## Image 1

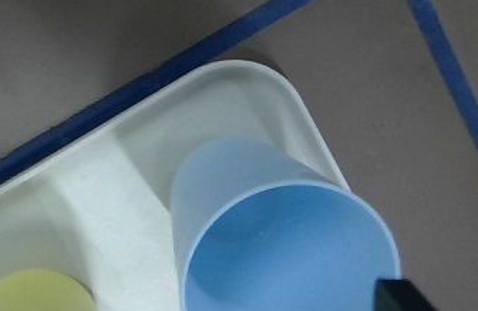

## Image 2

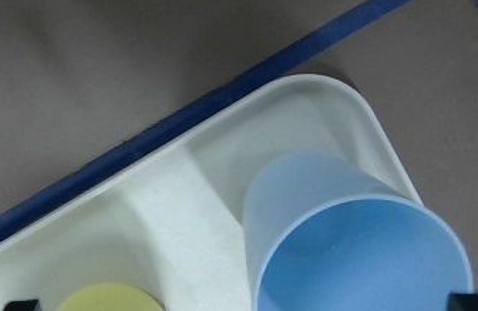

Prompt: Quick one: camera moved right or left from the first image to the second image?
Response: left

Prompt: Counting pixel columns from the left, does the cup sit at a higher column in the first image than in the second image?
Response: no

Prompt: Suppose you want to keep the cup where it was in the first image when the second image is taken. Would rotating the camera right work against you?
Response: no

